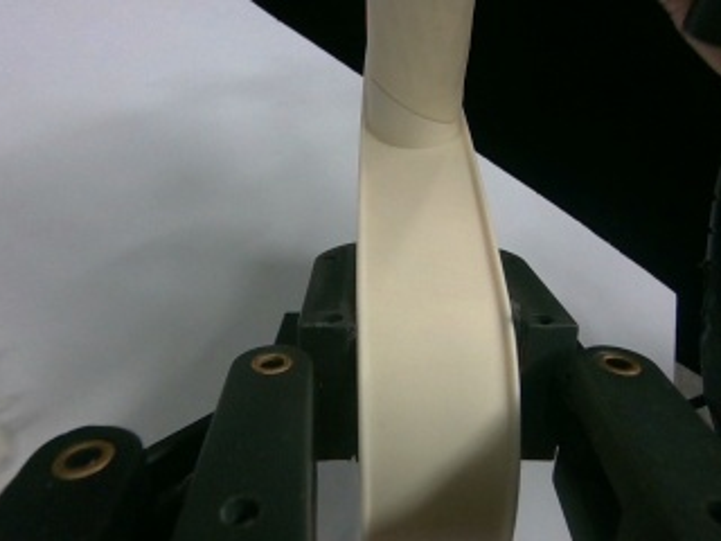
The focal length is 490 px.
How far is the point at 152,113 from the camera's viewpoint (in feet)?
0.86

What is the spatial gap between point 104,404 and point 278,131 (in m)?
0.19

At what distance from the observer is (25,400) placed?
0.479 feet

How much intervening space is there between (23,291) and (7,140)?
0.277 ft

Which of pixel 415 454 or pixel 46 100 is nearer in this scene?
pixel 415 454

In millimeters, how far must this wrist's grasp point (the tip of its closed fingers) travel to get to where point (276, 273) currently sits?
117

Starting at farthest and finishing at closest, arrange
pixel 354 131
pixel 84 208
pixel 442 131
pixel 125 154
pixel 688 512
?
pixel 354 131, pixel 125 154, pixel 84 208, pixel 442 131, pixel 688 512

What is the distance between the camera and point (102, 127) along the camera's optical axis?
24.0 cm

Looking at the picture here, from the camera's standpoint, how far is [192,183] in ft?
0.78

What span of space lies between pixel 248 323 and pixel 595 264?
0.832ft

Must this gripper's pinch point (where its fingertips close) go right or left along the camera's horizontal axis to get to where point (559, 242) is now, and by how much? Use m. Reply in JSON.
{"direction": "right", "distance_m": 0.127}

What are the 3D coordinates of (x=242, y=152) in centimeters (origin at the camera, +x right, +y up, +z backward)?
(-6.5, 6.5, -26.9)

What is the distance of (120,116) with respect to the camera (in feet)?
0.82

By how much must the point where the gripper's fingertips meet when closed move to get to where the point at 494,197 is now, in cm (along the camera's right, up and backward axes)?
(8.3, 5.8, -23.2)

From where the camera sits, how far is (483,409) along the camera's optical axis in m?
0.07

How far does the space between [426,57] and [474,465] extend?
76 millimetres

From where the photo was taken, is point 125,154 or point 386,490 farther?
point 125,154

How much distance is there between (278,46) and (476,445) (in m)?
0.37

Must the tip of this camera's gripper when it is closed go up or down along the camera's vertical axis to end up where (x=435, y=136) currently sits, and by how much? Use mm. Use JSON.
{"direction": "up", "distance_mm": 37}

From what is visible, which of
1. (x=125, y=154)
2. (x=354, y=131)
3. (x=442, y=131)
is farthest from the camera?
(x=354, y=131)

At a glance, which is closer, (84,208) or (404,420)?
(404,420)

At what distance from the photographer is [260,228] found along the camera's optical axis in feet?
0.77

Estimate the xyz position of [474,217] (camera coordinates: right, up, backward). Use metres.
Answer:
(0.022, 0.010, -0.092)

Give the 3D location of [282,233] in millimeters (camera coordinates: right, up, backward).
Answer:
(-38, 18, -238)

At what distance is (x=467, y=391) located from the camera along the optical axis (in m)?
0.07

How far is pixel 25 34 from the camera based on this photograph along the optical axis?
265 millimetres

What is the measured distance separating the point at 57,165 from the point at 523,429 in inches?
8.58
